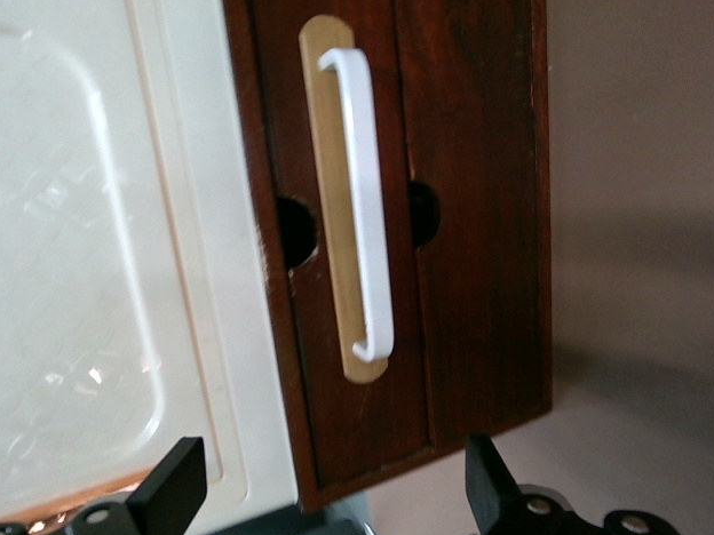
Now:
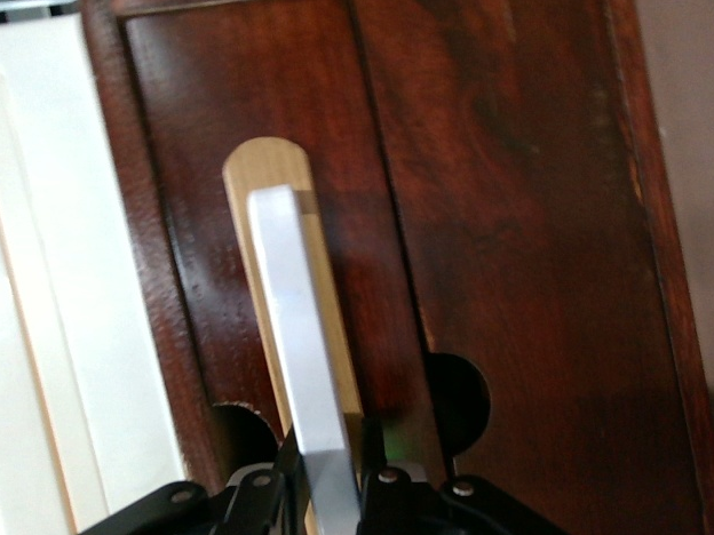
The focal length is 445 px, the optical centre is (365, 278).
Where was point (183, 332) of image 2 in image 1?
[264, 140]
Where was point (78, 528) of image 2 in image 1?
[183, 267]
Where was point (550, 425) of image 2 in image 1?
[471, 236]
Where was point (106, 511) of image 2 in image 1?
[203, 259]
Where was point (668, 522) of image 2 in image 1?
[522, 299]
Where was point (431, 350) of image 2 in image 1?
[412, 179]
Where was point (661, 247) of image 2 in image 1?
[539, 138]
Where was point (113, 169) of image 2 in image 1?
[224, 15]
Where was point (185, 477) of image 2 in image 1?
[258, 240]
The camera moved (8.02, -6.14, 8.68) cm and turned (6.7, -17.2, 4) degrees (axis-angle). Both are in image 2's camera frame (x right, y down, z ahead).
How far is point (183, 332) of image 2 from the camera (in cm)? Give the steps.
In image 1: (264, 140)
Lens distortion: small
With the camera's turn undone = (264, 140) rotated by (-6.7, 17.2, -4) degrees = (393, 201)
Parallax in x = 393 - 183 = 210 px
Pixels from centre = 393 - 365 = 28 px
Depth = (focal length * move right - pixels from centre * move ahead) / parallax = (445 * 8.02 - 28 * 8.68) / 210 = (3568.9 - 243.04) / 210 = 3325.86 / 210 = 15.8 cm
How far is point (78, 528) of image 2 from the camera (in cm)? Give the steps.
In image 1: (183, 267)
Lens distortion: small
With the camera's turn undone = (183, 267) rotated by (-6.7, 17.2, -4) degrees = (327, 326)
Parallax in x = 327 - 78 = 249 px
Pixels from centre = 327 - 365 = -38 px
Depth = (focal length * move right - pixels from centre * move ahead) / parallax = (445 * 8.02 - (-38) * 8.68) / 249 = (3568.9 - (-329.84)) / 249 = 3898.74 / 249 = 15.7 cm
